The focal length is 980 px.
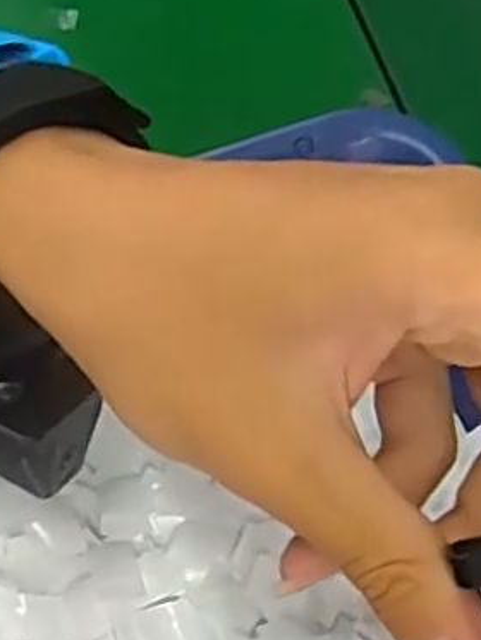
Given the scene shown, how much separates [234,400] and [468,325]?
0.136 feet

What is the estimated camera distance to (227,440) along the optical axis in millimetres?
174

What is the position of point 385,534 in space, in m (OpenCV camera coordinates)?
(0.026, 0.039, 0.175)

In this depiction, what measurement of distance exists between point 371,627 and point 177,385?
6.91 inches

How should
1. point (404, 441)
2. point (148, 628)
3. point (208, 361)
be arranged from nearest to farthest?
point (208, 361) → point (404, 441) → point (148, 628)

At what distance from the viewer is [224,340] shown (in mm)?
170

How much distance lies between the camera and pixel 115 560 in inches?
12.36

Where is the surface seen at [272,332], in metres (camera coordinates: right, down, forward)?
(0.005, 0.002, 0.167)

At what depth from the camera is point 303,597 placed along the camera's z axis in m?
0.32

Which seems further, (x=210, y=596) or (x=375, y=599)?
(x=210, y=596)

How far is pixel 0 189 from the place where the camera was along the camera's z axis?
196mm

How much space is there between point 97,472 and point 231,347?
17.0cm

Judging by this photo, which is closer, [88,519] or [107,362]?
[107,362]

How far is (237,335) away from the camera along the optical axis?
0.553 feet

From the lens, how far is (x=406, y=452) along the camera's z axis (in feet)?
0.68

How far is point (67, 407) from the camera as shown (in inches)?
8.85

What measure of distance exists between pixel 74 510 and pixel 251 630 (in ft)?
0.23

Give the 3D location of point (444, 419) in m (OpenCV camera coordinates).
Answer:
(0.042, 0.021, 0.206)

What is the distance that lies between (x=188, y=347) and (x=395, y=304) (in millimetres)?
37

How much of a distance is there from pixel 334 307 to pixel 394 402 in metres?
0.05

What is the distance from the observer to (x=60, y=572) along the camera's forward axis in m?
0.31

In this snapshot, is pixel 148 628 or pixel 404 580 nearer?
pixel 404 580

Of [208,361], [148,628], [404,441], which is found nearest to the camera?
[208,361]
